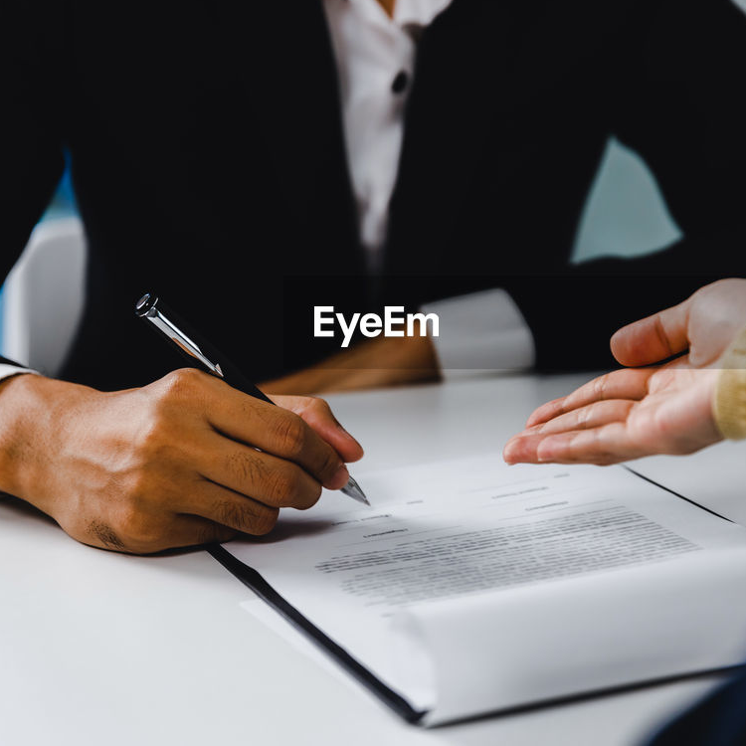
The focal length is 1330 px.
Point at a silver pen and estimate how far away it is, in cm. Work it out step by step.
Position in the image: (209, 364)
Edge pixels: (140, 300), (366, 496)
Apparent size = √((366 - 140)² + (496 - 300)²) = 299 px
Real size ≈ 13.8 cm
Distance from the camera = focal length × real size / apparent size = 1330 × 13.8 / 299 = 61.4 cm
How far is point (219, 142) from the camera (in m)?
0.815
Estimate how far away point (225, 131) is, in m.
0.818
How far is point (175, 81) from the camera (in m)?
0.816
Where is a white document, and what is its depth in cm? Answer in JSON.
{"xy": [527, 584], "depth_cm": 52.3}
